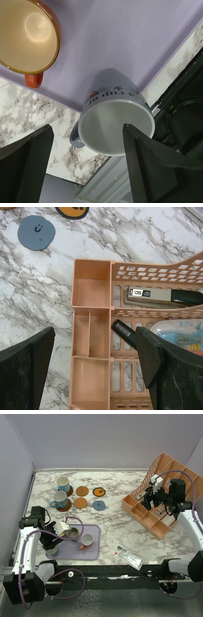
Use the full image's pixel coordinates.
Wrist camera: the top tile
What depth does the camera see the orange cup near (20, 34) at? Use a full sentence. The orange cup near (20, 34) lies at roughly 181 millimeters from the camera.
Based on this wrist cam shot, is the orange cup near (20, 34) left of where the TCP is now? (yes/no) yes
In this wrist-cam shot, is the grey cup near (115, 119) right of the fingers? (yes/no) yes
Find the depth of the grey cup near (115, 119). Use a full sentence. Along the camera's viewing axis, the grey cup near (115, 119) is 187 millimeters out.
